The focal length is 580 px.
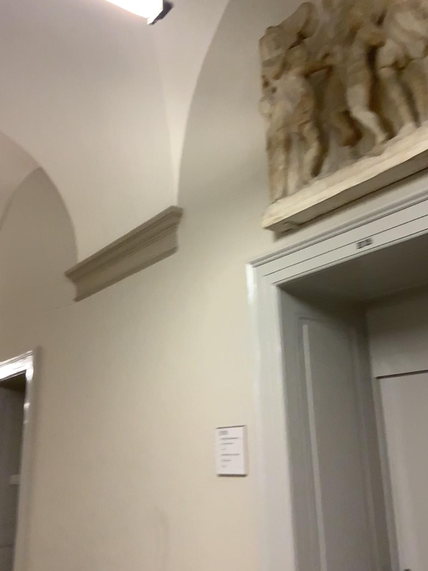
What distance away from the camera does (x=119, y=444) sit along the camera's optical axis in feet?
12.0

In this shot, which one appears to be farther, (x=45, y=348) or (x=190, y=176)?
(x=45, y=348)

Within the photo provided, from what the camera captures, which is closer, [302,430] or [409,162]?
[409,162]

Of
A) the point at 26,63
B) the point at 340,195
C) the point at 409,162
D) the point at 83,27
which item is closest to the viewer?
the point at 409,162

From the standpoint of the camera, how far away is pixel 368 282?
263 centimetres

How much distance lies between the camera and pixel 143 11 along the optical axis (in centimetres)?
184

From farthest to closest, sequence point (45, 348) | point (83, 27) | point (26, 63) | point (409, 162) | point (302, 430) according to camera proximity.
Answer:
point (45, 348) → point (26, 63) → point (83, 27) → point (302, 430) → point (409, 162)

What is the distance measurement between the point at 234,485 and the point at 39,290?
270 centimetres

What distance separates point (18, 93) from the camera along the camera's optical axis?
4.44 meters

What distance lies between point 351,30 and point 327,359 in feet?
4.80

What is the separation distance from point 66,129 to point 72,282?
115 cm

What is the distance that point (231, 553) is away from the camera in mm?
2695

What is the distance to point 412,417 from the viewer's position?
2739 mm

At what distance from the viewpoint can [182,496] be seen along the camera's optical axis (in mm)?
3021

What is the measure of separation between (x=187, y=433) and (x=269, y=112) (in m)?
1.66

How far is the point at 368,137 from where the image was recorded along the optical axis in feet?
7.21

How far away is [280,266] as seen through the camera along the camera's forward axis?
2585 millimetres

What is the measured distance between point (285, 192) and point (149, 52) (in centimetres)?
158

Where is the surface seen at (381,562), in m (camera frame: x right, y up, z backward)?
(0.74, -1.22, -2.62)

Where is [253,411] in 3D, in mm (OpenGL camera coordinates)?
(178, -568, -2659)

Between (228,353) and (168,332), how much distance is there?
1.89 ft

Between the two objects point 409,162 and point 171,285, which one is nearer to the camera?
point 409,162

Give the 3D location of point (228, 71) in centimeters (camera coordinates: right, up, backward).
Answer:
(8, 121, -327)
